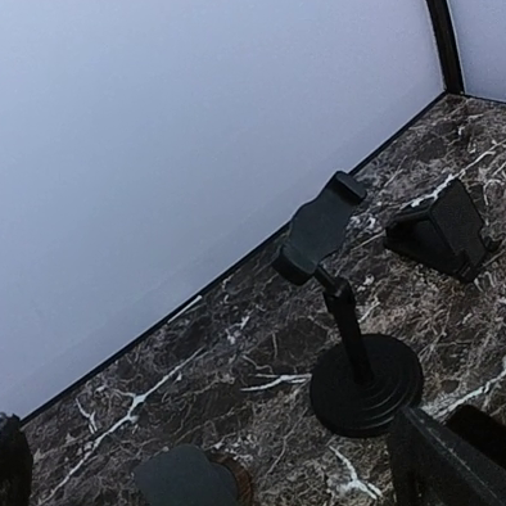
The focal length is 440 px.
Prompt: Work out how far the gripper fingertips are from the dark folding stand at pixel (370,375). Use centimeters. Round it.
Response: 33 centimeters

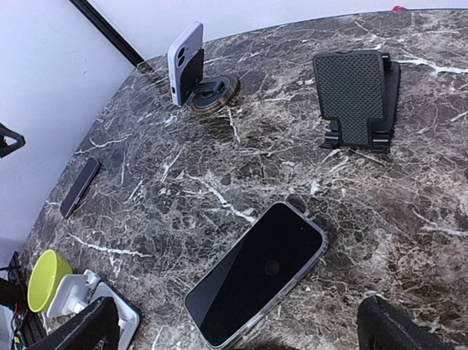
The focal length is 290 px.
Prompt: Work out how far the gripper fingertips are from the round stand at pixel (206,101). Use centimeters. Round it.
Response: 40 centimeters

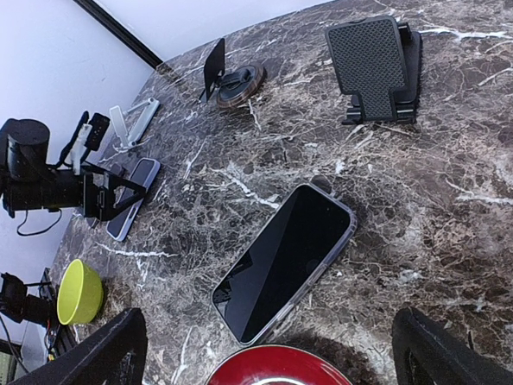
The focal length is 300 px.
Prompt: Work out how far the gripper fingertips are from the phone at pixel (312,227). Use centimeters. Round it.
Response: 16 centimeters

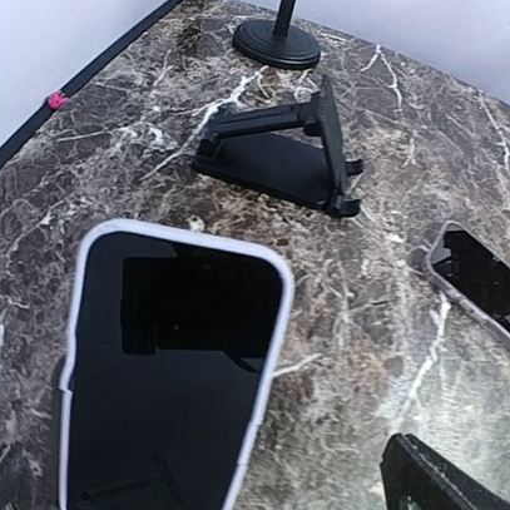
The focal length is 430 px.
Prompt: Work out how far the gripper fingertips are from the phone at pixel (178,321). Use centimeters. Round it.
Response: 6 centimeters

